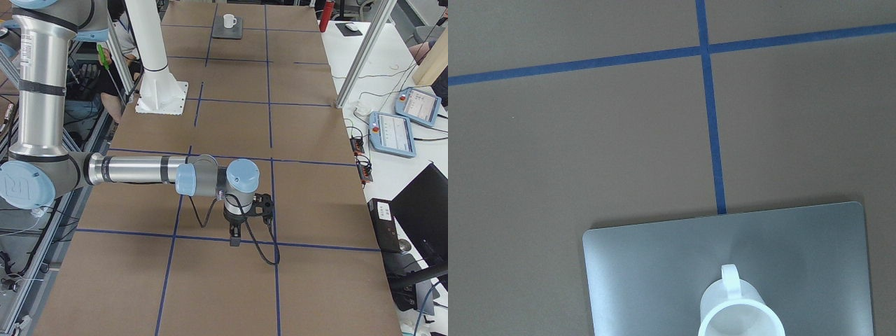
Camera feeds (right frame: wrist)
The point at (488, 51) is how far from the camera? -> Roughly 14.4 inches from the viewpoint.
What depth does the camera see the laptop at (651, 274) at? -> Roughly 14.3 inches from the viewpoint.
what is distance of the cup at (738, 316) to the camera -> About 13.3 inches from the camera.
Where along the depth axis is the point at (578, 291), counting from the camera? -> 14.7 inches or so.
